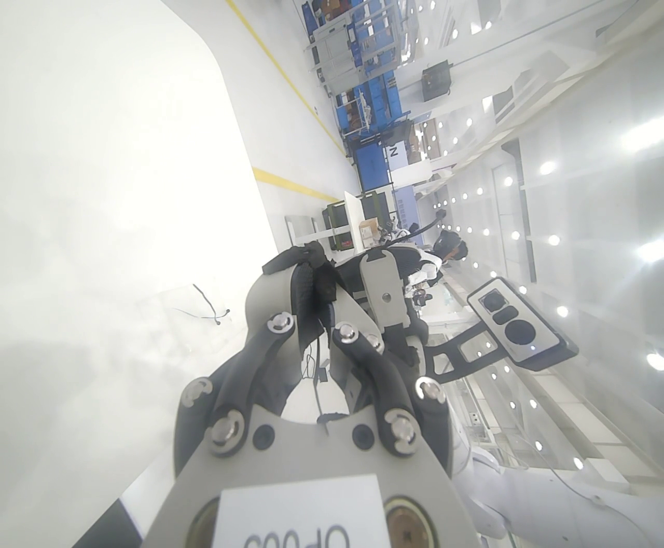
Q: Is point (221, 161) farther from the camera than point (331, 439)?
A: Yes.
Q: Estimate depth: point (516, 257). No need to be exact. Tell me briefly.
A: The z-distance from the camera to point (516, 257) is 538 cm.
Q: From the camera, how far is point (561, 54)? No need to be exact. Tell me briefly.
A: Relative to the camera, point (561, 54) sits at a depth of 397 cm.
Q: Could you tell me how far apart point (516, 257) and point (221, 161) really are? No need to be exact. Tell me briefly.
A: Point (221, 161) lies at a distance from point (516, 257) of about 687 cm.
